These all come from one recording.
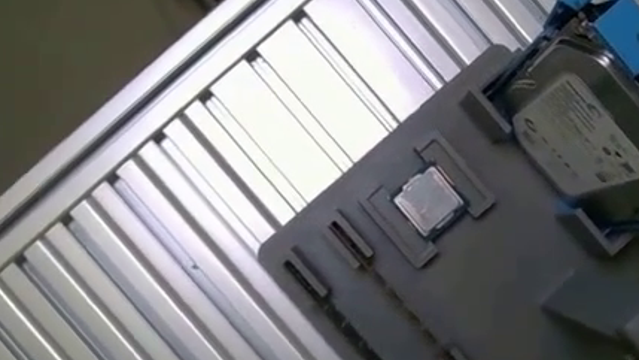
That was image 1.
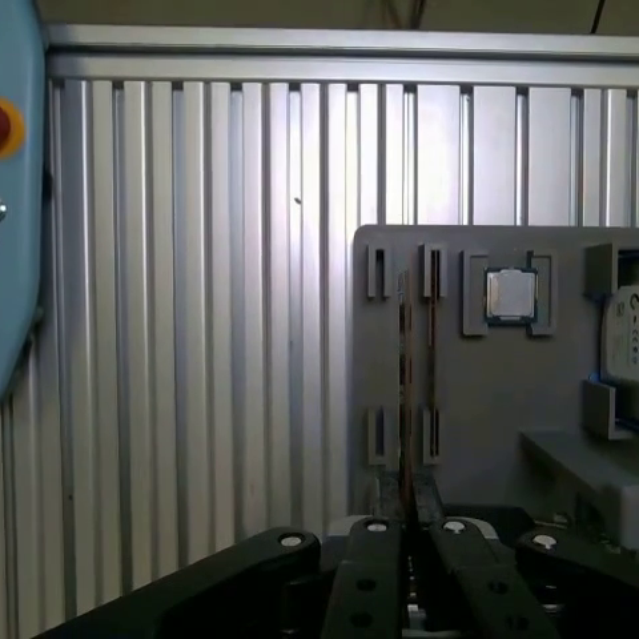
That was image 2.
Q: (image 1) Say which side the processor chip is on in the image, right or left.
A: Right
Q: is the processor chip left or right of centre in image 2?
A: Right
